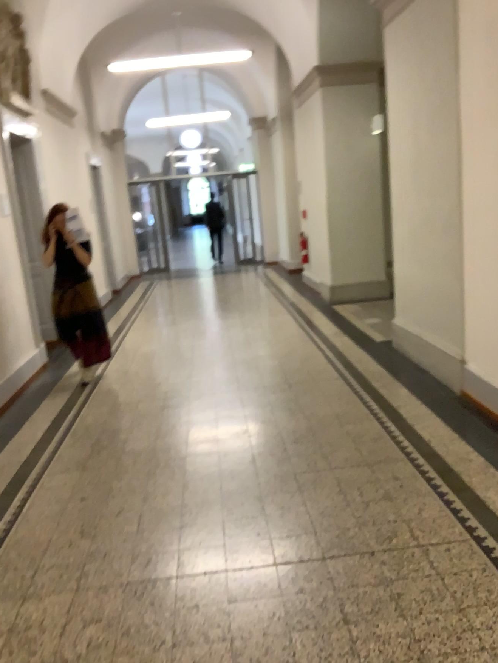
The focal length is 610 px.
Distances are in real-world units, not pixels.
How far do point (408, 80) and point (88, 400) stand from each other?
11.5 feet

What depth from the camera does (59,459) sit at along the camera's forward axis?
3829mm

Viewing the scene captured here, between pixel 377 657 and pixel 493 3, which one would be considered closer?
pixel 377 657

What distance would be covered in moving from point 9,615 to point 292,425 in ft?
6.94

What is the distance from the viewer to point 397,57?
4.60m

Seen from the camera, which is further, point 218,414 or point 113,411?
point 113,411

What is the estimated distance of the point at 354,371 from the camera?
4963 millimetres

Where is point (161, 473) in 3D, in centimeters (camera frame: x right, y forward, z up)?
(-49, 348, -81)

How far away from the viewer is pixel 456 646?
6.43 ft

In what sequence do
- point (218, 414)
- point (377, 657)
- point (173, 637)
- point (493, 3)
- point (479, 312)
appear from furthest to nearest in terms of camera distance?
point (218, 414), point (479, 312), point (493, 3), point (173, 637), point (377, 657)

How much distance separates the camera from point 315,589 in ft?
7.57

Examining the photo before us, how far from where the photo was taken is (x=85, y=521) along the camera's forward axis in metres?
3.00

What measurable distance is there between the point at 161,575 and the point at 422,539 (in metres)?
1.10

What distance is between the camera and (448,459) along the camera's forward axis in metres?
3.30

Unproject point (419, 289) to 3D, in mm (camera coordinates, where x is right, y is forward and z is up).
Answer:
(1359, 4841, 331)

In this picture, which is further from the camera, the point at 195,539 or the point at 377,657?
the point at 195,539

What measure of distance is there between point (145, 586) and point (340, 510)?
969mm

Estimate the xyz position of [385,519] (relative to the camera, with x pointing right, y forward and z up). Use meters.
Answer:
(0.62, 2.76, -0.85)

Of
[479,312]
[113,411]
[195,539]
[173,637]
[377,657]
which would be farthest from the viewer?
[113,411]

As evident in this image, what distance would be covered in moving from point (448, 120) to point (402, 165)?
34.8 inches

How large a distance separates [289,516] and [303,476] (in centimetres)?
43

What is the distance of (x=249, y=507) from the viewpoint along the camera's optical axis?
2984mm

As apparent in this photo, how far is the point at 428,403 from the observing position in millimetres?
4123
